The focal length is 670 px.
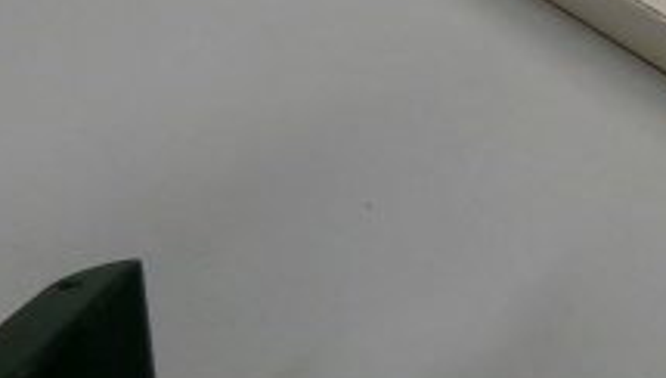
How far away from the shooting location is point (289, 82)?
181 millimetres

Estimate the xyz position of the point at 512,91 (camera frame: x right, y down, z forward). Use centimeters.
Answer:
(4.8, -2.6, 17.9)

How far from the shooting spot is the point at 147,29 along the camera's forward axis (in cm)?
19.5

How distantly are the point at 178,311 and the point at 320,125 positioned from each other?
6.0 cm

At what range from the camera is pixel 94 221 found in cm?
15.3

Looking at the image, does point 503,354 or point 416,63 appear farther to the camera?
point 416,63

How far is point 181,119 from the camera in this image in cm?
17.3

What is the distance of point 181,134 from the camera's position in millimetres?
170

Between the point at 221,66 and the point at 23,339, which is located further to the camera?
the point at 221,66

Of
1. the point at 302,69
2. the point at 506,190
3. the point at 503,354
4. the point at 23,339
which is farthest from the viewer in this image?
the point at 302,69

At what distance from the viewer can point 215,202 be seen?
15.6cm

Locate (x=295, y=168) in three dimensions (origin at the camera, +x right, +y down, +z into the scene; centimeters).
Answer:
(-0.9, -0.5, 16.2)

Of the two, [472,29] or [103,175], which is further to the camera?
[472,29]

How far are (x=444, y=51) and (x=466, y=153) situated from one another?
0.124 ft

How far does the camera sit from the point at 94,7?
201 millimetres

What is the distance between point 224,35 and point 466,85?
0.068 metres

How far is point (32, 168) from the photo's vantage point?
162 mm

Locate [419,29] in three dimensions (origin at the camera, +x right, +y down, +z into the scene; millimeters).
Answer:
(25, -45, 195)

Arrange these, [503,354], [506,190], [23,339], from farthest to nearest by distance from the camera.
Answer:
[506,190] → [503,354] → [23,339]

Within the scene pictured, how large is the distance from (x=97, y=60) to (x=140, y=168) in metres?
0.042

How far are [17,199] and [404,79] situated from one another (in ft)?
0.325

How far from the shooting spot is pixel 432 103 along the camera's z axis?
0.578 feet

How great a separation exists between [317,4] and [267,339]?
0.356 feet
